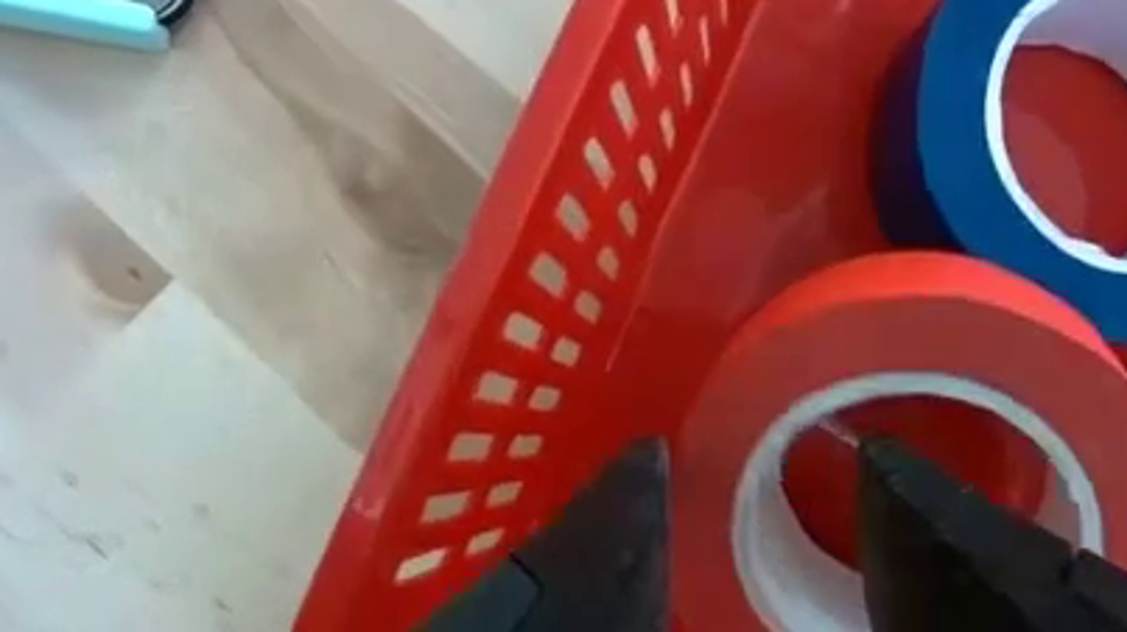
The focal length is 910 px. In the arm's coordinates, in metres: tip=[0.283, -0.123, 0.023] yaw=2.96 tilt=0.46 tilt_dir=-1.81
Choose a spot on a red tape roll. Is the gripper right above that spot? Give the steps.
Red tape roll: at (938, 334)
Where the gripper would land: (785, 491)
Error right in the image ≈ 0.016 m
Error up in the image ≈ 0.018 m
Image right, in the arm's axes = (cos(yaw), sin(yaw)) = (cos(2.96), sin(2.96)) = (-0.984, 0.181)
Image up, in the arm's axes = (-sin(yaw), cos(yaw)) = (-0.181, -0.984)
Move = error right × image right + error up × image up = 0.016 × (-0.984, 0.181) + 0.018 × (-0.181, -0.984) = (-0.019, -0.015) m
Goal = tip + move = (0.283, -0.123) + (-0.019, -0.015) = (0.264, -0.138) m
Distance to move = √((-0.019)² + (-0.015)²) = 0.024 m
Lined up (within 0.02 m)? 0.024 ≥ 0.02, so no
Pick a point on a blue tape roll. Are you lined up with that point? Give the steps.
Blue tape roll: at (1120, 113)
Where the gripper would land: (785, 491)
Error right in the image ≈ 0.058 m
Error up in the image ≈ 0.059 m
Image right, in the arm's axes = (cos(yaw), sin(yaw)) = (cos(2.96), sin(2.96)) = (-0.984, 0.181)
Image up, in the arm's axes = (-sin(yaw), cos(yaw)) = (-0.181, -0.984)
Move = error right × image right + error up × image up = 0.058 × (-0.984, 0.181) + 0.059 × (-0.181, -0.984) = (-0.068, -0.048) m
Goal = tip + move = (0.283, -0.123) + (-0.068, -0.048) = (0.215, -0.171) m
Distance to move = √((-0.068)² + (-0.048)²) = 0.083 m
Lined up (within 0.02 m)? 0.083 ≥ 0.02, so no
